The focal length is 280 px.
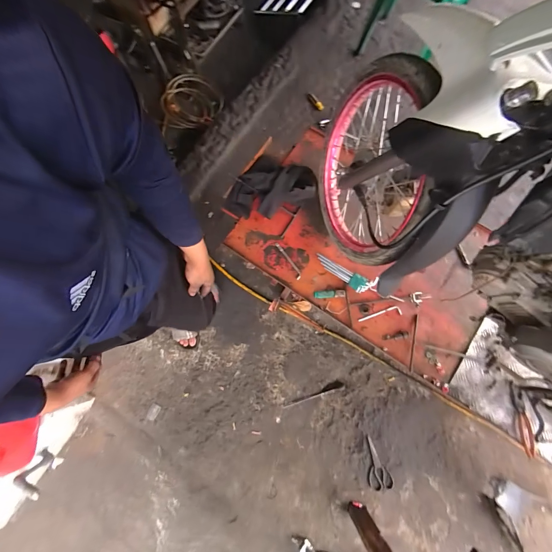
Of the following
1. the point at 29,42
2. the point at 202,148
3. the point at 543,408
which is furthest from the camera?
the point at 202,148

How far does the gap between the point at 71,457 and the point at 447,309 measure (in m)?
1.675

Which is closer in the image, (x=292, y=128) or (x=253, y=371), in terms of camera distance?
(x=253, y=371)

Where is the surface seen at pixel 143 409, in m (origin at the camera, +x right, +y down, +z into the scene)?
(-0.601, 0.603, 1.278)

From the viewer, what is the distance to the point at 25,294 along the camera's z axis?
214mm

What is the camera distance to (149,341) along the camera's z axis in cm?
134.4

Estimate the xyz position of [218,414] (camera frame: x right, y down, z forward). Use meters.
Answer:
(-0.263, 0.639, 1.296)

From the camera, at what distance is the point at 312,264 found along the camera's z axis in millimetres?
1017

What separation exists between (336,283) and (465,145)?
592 millimetres

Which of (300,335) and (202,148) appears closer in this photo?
(300,335)

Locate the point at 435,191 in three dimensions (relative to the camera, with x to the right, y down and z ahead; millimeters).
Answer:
(299, -158, 530)

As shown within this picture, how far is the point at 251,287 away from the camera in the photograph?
141.2cm

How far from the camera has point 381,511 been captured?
1.189 m

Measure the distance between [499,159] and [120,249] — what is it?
1.958ft

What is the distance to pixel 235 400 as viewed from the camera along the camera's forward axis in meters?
1.301

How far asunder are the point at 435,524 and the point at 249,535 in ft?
2.561

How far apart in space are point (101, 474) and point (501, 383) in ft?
5.309

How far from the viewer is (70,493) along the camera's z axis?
1.199 meters

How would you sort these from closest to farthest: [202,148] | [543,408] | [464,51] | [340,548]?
[464,51] → [543,408] → [340,548] → [202,148]

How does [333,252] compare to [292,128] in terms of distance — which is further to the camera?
[292,128]

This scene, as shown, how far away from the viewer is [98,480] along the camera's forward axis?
1.224 meters

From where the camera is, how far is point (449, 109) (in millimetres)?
464

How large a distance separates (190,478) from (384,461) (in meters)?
0.854
